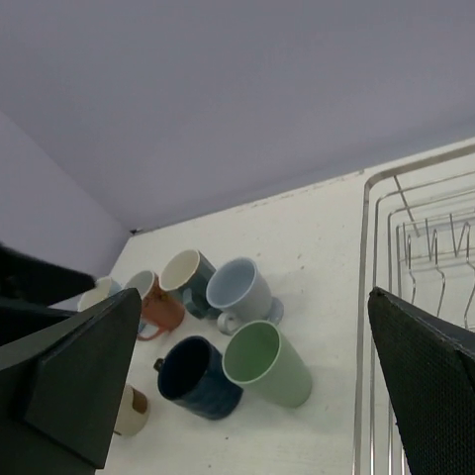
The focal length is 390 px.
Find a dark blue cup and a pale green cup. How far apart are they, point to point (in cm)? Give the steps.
Dark blue cup: at (182, 383), depth ≈ 53.5 cm
Pale green cup: at (257, 346), depth ≈ 48.4 cm
Offset across the image ≈ 12.2 cm
Depth offset = 53.5 − 48.4 = 5.1 cm
Straight-line distance = √(offset across the image² + depth offset²) = √(12.2² + 5.1²) = 13.2 cm
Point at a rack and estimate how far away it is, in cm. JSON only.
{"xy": [463, 227], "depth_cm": 51.6}
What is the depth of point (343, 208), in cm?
66.9
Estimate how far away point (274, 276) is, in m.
0.653
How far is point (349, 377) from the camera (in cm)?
46.8
